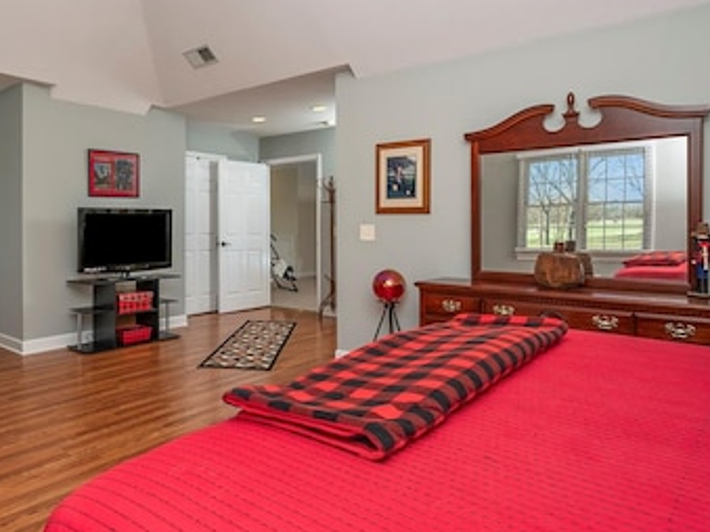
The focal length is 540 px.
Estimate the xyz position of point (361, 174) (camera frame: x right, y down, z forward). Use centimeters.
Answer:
(0, -77, 449)

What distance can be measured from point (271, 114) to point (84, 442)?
4.40 m

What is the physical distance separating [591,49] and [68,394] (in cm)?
409

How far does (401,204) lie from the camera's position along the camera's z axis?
433 centimetres

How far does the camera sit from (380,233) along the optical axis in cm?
447

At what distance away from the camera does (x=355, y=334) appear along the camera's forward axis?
466 cm

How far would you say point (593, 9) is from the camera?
11.4ft

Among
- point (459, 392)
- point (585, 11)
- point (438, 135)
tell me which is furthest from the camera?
point (438, 135)

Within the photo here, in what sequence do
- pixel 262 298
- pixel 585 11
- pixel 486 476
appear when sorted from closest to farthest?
pixel 486 476, pixel 585 11, pixel 262 298

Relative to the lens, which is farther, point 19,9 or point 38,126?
point 38,126

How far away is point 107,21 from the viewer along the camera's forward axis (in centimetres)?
412

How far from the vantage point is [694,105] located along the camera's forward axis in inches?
133

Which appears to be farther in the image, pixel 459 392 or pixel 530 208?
pixel 530 208

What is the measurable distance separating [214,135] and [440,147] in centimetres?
387

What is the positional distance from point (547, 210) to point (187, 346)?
3.28m

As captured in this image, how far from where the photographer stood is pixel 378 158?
4388mm

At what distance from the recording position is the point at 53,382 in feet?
12.3

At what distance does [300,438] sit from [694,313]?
2.70m

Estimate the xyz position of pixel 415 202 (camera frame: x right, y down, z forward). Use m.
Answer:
(0.41, -0.51, 4.27)

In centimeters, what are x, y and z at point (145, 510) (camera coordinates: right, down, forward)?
(-33, 37, 81)

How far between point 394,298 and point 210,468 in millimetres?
3299

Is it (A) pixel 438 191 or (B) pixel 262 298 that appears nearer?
(A) pixel 438 191

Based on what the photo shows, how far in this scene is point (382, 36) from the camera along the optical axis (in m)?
3.95
